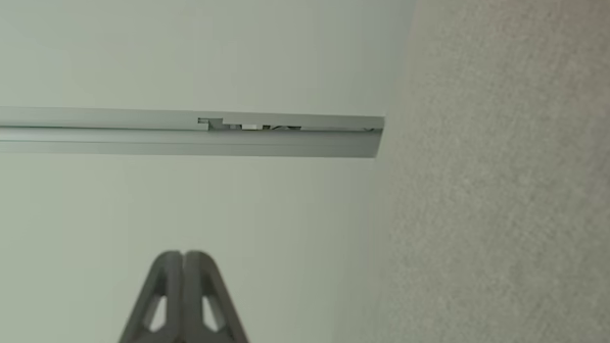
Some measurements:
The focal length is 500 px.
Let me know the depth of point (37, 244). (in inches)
Estimated at 28.9 in.
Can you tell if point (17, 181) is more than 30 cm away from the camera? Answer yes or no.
yes
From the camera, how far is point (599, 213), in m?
Approximately 0.189 m.
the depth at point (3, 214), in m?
Close to 0.698 m.
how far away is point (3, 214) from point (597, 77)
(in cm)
Roughly 75.5 cm in a straight line.
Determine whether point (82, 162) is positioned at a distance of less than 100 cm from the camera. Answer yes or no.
yes
